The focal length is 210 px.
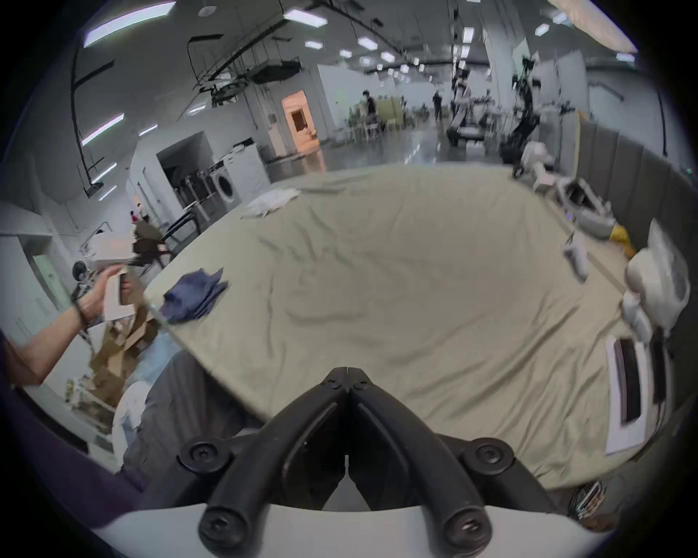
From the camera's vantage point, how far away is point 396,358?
0.912ft

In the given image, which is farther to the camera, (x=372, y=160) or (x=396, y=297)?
(x=372, y=160)

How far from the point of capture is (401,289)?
0.366 m

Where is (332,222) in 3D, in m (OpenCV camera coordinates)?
(-0.052, -0.175, 0.614)

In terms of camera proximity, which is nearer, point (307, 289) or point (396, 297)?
point (396, 297)

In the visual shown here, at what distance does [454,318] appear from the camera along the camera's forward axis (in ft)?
0.977

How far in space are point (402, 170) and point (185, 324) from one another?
1.035 metres

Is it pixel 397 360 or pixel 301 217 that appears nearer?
pixel 397 360

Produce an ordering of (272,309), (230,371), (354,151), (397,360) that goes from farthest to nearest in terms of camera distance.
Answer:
(354,151) → (272,309) → (230,371) → (397,360)

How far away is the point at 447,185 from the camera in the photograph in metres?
0.655

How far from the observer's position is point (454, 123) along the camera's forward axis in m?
2.742

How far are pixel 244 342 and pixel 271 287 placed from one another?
147 mm

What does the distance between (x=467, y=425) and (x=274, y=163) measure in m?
7.799

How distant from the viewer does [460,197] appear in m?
0.568

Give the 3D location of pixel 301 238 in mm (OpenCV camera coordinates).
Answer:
(-139, -119, 586)

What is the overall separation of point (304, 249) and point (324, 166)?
379.5 cm

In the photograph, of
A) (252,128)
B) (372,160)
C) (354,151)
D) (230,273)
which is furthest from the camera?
(252,128)

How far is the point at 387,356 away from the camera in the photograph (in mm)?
283

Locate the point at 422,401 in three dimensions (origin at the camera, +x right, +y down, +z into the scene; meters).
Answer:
(0.094, 0.157, 0.224)

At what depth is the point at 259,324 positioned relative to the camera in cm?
38.2

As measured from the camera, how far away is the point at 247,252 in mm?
621

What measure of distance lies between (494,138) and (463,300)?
4.560 m

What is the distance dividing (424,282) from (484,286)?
0.375 feet
